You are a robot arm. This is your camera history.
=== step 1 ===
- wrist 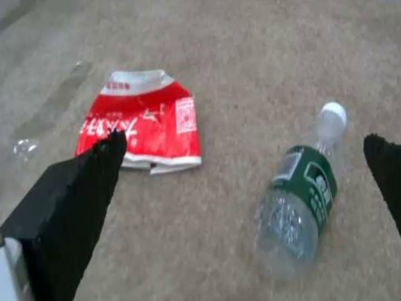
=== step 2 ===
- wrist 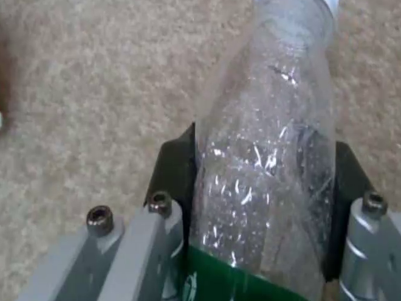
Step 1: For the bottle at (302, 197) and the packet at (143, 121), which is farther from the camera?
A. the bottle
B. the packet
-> B
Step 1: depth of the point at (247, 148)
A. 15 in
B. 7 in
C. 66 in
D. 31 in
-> A
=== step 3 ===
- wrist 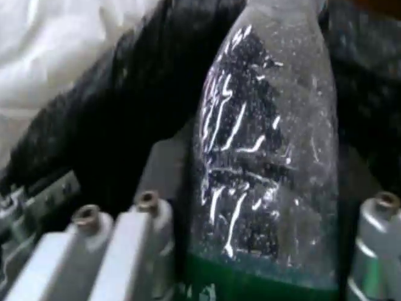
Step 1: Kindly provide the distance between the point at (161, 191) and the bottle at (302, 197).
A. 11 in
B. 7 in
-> B
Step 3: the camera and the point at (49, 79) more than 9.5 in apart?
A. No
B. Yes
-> B
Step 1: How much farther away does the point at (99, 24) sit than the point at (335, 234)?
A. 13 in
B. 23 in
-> A
